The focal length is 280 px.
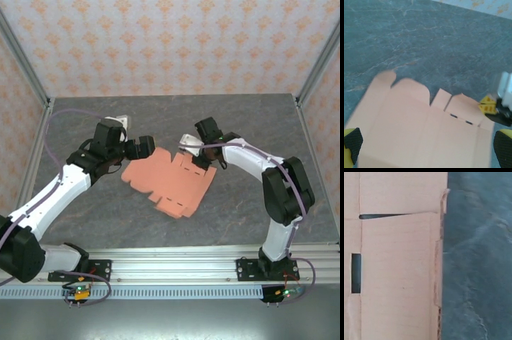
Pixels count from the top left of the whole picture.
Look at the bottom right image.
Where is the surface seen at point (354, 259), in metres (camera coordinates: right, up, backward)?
(-0.037, -0.002, -0.146)

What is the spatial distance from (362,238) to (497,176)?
0.278 feet

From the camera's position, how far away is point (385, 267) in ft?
0.476

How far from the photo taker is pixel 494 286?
164 mm

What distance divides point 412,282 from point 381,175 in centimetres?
5.7

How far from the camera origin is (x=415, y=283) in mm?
144

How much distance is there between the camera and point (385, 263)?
0.145 meters

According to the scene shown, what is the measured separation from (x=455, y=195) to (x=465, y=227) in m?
0.019

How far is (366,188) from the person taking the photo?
14.5 cm

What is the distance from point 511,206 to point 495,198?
0.037ft

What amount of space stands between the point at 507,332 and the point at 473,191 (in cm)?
8.6

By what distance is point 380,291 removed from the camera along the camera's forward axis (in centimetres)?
14.5

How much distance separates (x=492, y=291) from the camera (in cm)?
16.4

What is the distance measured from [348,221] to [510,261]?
0.309ft

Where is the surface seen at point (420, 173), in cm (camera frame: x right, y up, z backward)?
(-0.4, 4.3, -14.7)

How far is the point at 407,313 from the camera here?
14.4cm

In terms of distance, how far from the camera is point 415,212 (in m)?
0.146

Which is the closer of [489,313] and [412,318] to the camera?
[412,318]

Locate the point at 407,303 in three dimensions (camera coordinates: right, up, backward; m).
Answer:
(-0.010, -0.024, -0.144)
